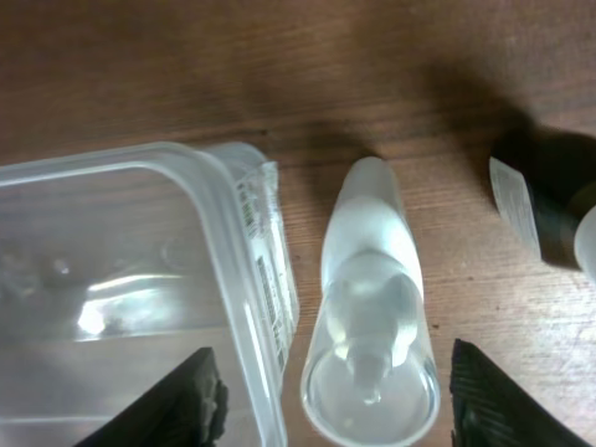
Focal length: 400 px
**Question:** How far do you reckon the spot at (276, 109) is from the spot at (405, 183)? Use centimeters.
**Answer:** approx 7.7 centimeters

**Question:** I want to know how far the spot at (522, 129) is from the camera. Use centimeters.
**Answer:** Close to 18.9 centimeters.

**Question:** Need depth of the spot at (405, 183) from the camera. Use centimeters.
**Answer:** Somewhere near 20.8 centimeters.

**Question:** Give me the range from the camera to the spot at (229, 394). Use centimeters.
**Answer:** About 27.6 centimeters.

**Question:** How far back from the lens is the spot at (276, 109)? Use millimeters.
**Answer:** Maybe 209 millimeters.

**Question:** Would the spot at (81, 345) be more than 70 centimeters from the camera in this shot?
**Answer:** No.

